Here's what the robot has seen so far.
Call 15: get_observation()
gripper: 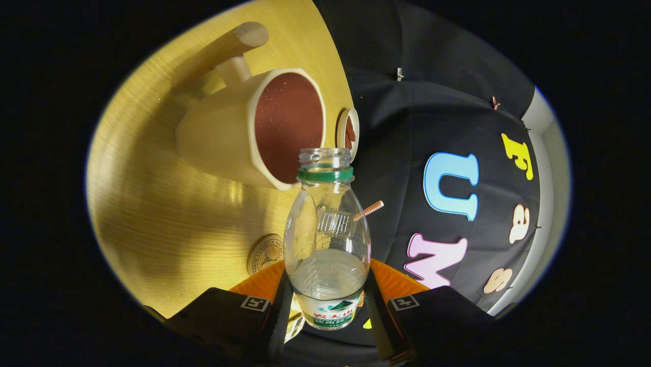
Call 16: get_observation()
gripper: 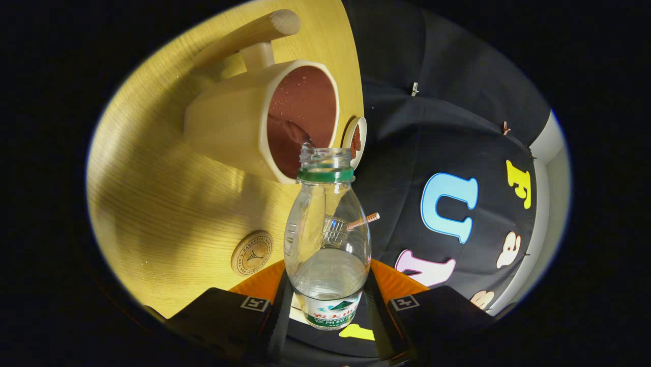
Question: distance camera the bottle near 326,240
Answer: Around 87 mm

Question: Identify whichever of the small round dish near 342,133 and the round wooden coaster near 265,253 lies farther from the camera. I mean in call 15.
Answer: The small round dish

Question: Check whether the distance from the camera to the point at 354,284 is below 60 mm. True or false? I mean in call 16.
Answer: False

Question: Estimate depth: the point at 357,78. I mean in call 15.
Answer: Around 741 mm

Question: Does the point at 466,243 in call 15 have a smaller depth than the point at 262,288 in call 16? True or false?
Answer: False

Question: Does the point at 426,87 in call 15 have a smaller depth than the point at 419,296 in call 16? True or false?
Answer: False

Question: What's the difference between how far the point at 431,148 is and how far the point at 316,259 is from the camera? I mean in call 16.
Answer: Around 585 mm

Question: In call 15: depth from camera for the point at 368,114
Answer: Around 775 mm

